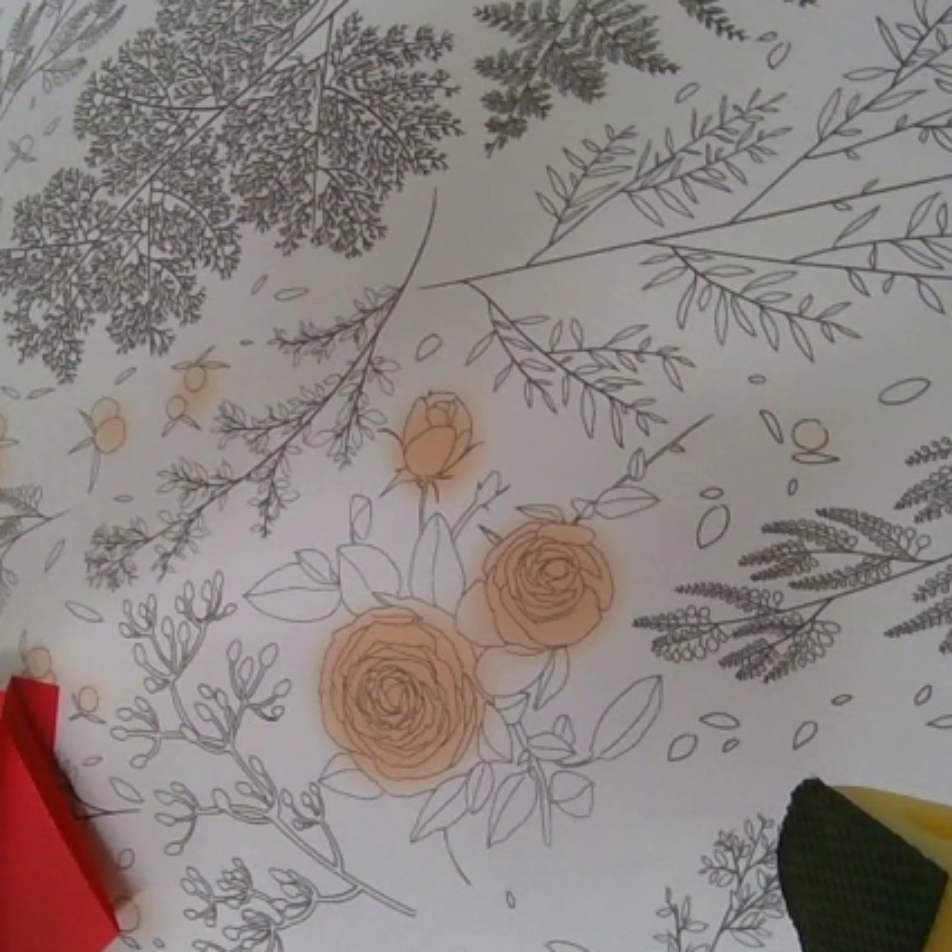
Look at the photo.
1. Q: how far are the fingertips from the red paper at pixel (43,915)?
About 16.7 centimeters from the red paper at pixel (43,915).
